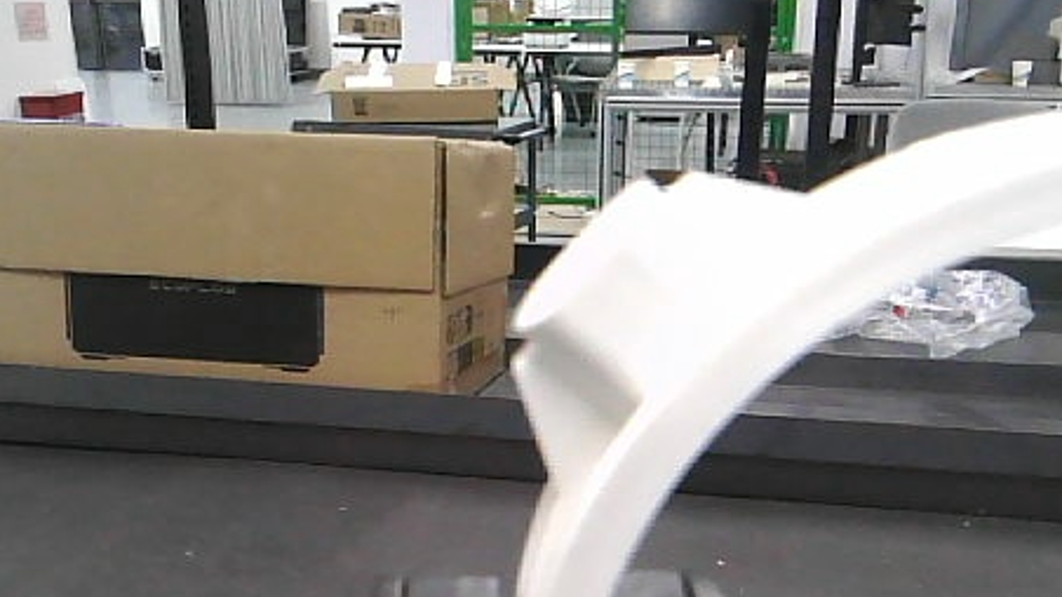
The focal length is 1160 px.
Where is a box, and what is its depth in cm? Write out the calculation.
Location: (200, 252)
Edge pixels: (224, 377), (232, 135)
Span in the image = √((232 - 224)² + (377 - 135)²) = 242 px
Physical span ≈ 22.4 cm
Depth = focal length × physical span / span in the image = 1160 × 22.4 / 242 = 107.4 cm
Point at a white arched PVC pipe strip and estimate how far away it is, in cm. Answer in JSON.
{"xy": [701, 285], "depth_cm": 8.3}
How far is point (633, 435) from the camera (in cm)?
7.9
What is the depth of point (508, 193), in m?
1.151
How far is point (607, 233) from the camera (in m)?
0.093
